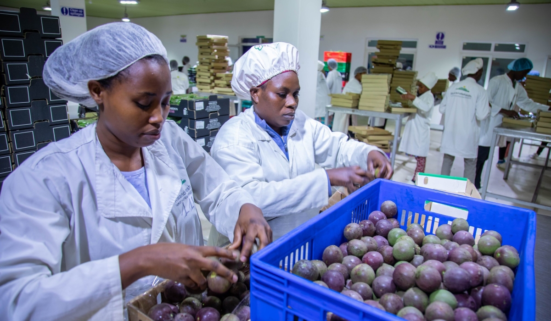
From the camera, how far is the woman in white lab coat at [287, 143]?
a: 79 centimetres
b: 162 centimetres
b
